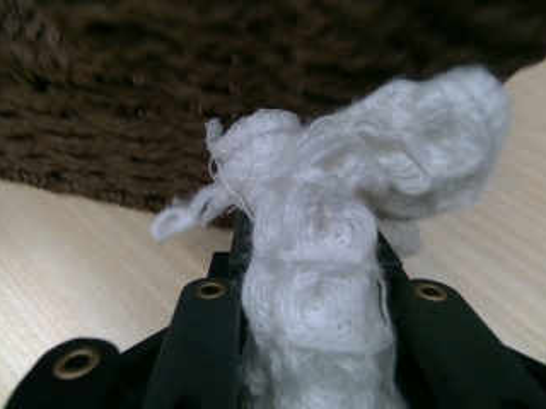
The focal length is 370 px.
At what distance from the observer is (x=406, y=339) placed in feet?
0.216

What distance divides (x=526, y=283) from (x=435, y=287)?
9.9 centimetres

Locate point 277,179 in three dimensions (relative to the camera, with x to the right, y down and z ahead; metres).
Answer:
(0.001, -0.005, 0.079)

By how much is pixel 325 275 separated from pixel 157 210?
0.326 feet

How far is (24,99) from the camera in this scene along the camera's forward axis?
0.103 metres

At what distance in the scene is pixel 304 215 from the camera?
7.3cm

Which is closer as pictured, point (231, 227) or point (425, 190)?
point (425, 190)

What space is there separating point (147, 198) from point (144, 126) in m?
0.044

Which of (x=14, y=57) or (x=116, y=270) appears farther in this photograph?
(x=116, y=270)

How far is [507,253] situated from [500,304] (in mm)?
23

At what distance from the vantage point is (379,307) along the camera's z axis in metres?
0.069

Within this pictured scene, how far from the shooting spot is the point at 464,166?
0.073 metres

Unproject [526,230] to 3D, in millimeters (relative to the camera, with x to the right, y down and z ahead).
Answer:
(107, 11, 159)

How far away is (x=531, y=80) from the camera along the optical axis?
20.1cm

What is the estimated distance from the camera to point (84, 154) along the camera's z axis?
123 millimetres

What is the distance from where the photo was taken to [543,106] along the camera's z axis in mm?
193

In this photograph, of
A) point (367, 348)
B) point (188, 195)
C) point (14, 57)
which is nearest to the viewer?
point (367, 348)

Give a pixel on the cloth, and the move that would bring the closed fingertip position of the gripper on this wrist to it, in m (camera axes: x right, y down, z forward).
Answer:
(343, 237), offset (0.008, 0.000, -0.043)
